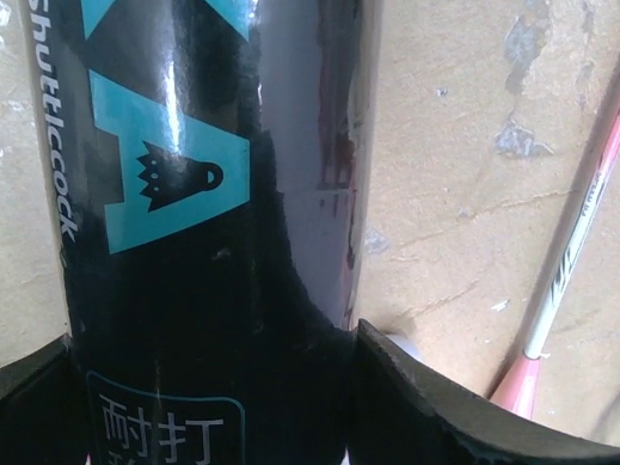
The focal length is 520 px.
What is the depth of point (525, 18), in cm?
17.2
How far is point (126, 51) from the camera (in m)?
0.08
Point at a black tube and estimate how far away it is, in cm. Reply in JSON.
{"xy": [202, 51], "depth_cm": 7.5}
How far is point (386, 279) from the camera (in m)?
0.22
